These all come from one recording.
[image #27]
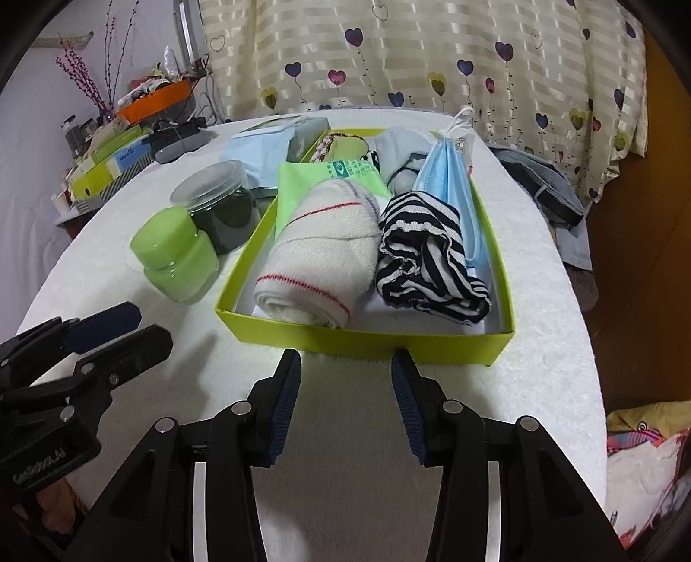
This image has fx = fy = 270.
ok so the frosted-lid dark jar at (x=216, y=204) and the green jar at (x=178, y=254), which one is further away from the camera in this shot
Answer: It's the frosted-lid dark jar.
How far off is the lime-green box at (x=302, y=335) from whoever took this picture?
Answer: Approximately 128mm.
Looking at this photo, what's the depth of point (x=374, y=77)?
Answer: It's roughly 556mm from the lens.
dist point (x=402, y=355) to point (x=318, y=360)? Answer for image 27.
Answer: The distance is about 51mm.
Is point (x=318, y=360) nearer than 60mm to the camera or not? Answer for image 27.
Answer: No
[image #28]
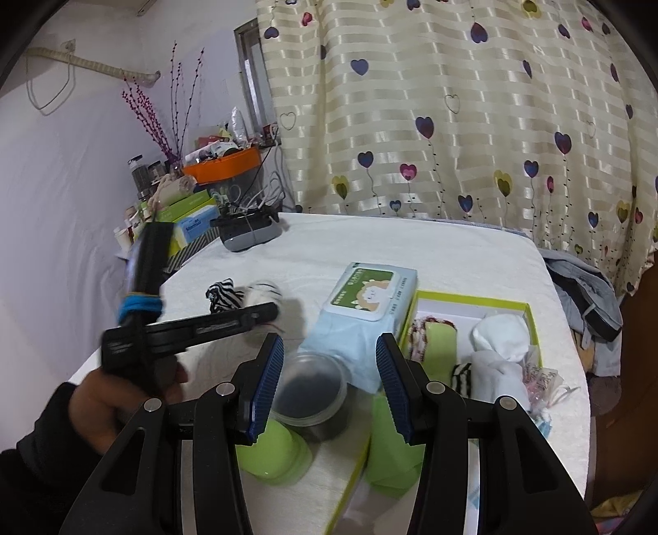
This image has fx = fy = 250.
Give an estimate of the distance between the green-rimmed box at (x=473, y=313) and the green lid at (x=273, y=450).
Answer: Around 266mm, point to point.
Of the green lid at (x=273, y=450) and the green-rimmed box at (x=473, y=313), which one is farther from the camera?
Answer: I'd go with the green-rimmed box.
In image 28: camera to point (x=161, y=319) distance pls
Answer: Roughly 393mm.
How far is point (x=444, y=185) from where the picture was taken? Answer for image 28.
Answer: Looks like 632mm.
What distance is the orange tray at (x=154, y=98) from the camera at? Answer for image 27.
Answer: The camera is 514mm from the orange tray at (x=154, y=98).
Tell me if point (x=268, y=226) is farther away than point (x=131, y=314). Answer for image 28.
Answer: Yes
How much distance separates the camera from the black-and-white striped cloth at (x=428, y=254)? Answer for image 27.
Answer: 118mm.
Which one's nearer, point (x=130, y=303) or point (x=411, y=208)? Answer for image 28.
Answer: Point (x=130, y=303) is closer to the camera.
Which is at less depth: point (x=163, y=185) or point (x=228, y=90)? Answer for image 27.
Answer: Point (x=163, y=185) is closer.
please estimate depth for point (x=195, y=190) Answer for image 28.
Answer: Roughly 768mm from the viewpoint.
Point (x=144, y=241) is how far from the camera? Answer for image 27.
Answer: Its depth is about 143mm.
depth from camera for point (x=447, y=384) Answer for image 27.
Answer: I'd estimate 124mm.
